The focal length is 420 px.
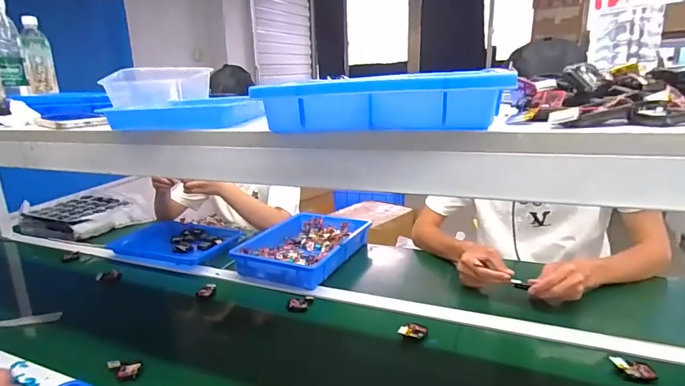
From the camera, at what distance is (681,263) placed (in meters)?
2.386

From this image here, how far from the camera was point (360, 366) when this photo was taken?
0.761 meters

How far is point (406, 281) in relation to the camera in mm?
986

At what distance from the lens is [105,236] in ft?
4.127

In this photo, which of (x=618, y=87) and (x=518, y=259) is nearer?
(x=618, y=87)

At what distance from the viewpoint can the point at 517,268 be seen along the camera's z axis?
1.053 m

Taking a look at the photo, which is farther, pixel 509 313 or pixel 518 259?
pixel 518 259

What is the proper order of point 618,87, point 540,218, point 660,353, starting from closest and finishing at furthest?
point 618,87, point 660,353, point 540,218

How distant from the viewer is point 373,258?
3.881 feet

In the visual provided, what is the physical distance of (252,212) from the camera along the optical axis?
3.828ft

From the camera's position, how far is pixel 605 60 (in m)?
0.565

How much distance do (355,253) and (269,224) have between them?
258mm

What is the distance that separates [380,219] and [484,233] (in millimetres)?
1477

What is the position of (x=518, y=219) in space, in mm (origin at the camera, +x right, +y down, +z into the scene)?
(424, 65, 1083)

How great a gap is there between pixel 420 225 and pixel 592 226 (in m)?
0.380

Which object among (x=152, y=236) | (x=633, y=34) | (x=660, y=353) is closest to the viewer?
(x=633, y=34)

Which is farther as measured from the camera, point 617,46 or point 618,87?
point 617,46

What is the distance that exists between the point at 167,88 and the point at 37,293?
119.2 cm

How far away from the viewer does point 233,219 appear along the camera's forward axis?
133.6 cm

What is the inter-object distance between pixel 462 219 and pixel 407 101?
4.977 feet

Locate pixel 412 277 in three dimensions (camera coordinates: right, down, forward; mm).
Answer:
(158, 197, 995)

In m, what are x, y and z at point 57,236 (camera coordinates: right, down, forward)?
(-0.856, 0.130, 1.183)

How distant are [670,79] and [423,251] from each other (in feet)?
2.512
